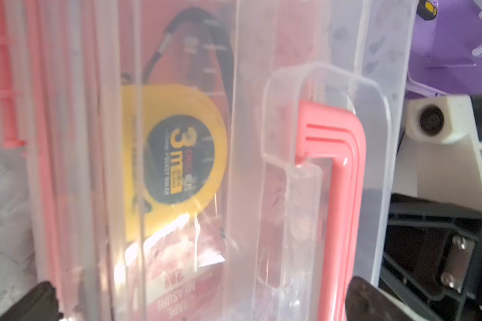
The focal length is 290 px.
Input: gripper to the handle located at [329, 128] move?? left right up down fwd back
(in centimetres) Round it.
Output: 5 cm to the right, then 4 cm up, then 4 cm forward
